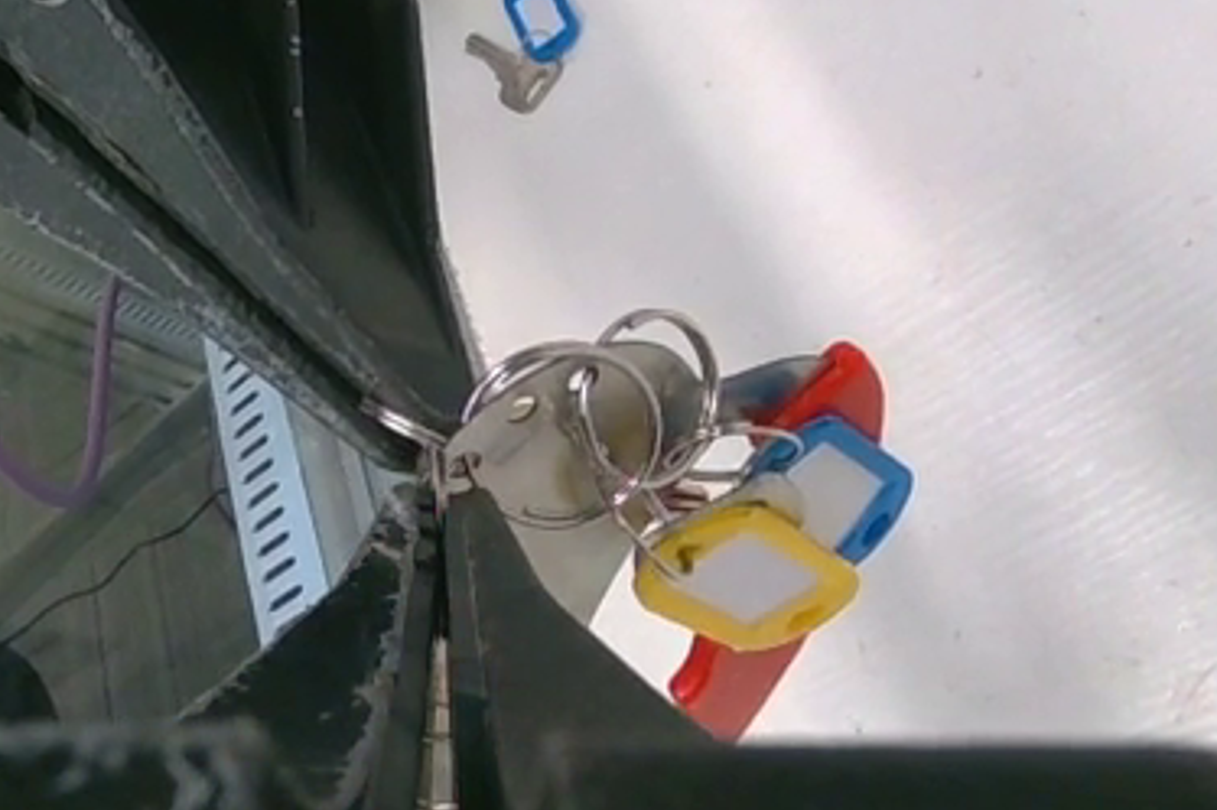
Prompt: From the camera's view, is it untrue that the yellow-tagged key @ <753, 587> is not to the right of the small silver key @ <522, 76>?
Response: Yes.

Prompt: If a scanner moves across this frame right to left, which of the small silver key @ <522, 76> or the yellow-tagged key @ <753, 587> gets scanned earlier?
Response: The yellow-tagged key.

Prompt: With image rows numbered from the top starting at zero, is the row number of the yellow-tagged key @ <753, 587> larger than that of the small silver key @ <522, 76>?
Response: Yes.

